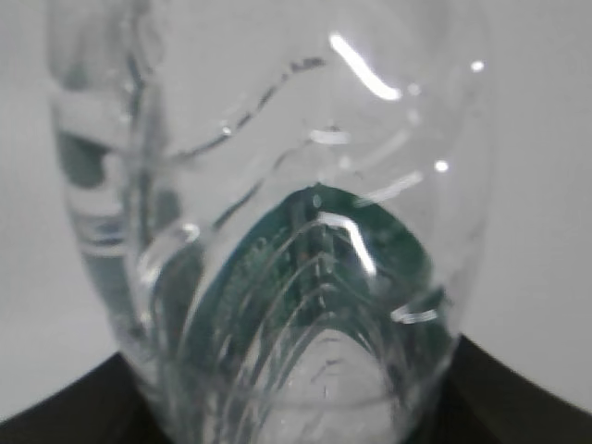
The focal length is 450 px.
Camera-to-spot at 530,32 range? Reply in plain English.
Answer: The depth of the spot at 530,32 is 29.2 cm.
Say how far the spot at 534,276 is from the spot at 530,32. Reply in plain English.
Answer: The distance from the spot at 534,276 to the spot at 530,32 is 15.5 cm.
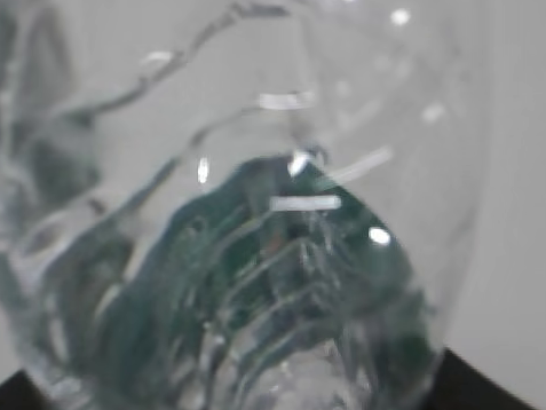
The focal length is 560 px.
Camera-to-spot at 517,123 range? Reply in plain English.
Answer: The depth of the spot at 517,123 is 43.8 cm.
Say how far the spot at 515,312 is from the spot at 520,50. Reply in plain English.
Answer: The distance from the spot at 515,312 to the spot at 520,50 is 20.2 cm.
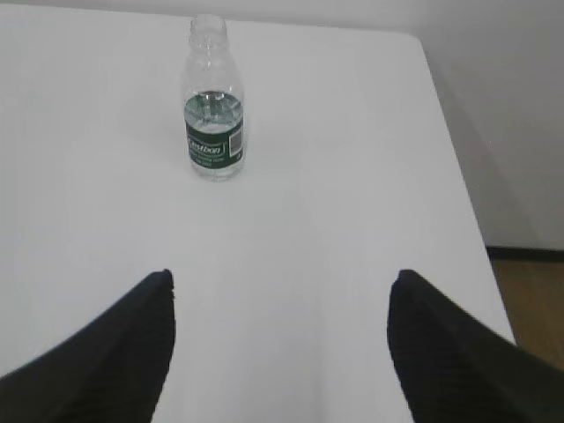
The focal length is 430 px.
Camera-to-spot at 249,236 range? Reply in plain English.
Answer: The depth of the spot at 249,236 is 41.7 cm.
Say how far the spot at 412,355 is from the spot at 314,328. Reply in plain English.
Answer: The distance from the spot at 412,355 to the spot at 314,328 is 27.5 cm.
